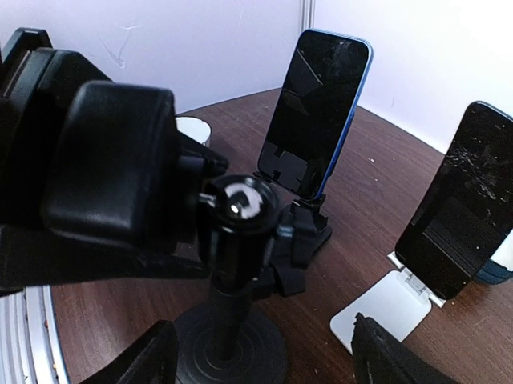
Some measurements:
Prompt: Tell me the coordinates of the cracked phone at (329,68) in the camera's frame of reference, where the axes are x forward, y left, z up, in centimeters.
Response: (20.4, -5.6, 10.0)

